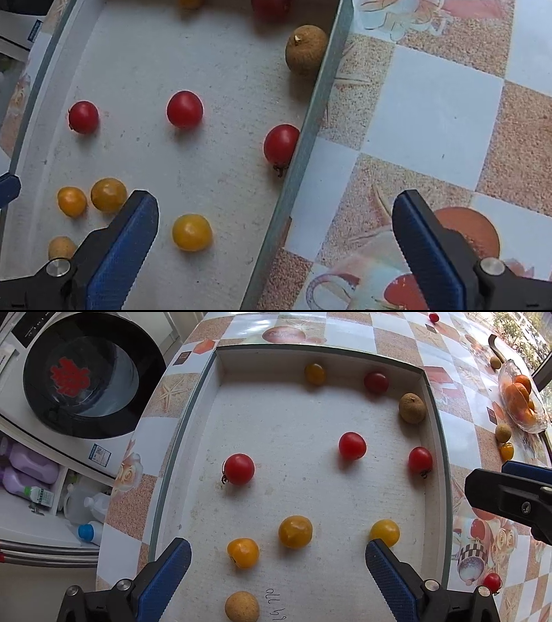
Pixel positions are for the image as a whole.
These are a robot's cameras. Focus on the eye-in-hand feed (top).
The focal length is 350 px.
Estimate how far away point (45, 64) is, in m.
0.229
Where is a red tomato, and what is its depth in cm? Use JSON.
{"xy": [282, 144], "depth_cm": 17.2}
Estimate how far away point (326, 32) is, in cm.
19.9
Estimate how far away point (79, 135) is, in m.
0.237
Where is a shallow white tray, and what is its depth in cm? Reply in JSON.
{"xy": [316, 101], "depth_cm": 16.2}
